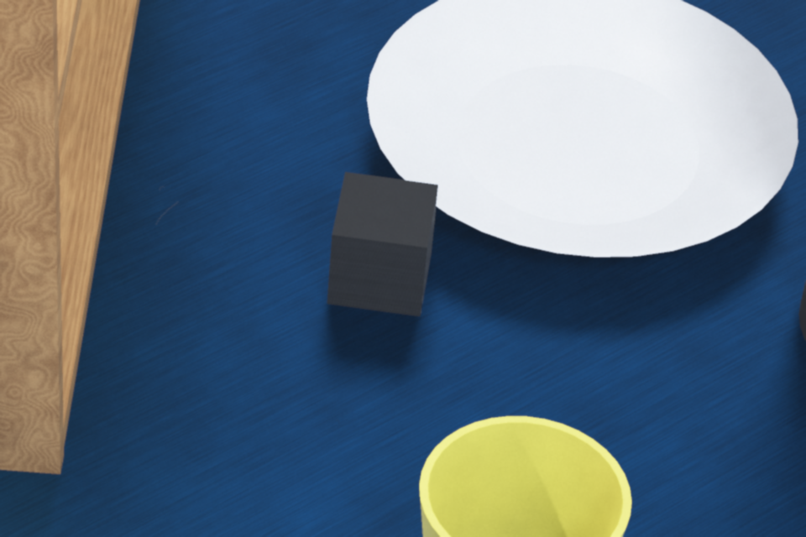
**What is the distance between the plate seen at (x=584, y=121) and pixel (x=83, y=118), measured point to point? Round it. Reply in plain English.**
0.2 m

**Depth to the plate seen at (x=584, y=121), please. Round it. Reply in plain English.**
Approximately 1.3 m.

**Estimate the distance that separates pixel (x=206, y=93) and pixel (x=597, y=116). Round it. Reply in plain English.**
approx 0.2 m

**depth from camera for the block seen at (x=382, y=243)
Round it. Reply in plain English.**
Estimated at 1.2 m.

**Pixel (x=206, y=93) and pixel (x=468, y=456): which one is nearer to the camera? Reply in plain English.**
Closer: pixel (x=468, y=456)

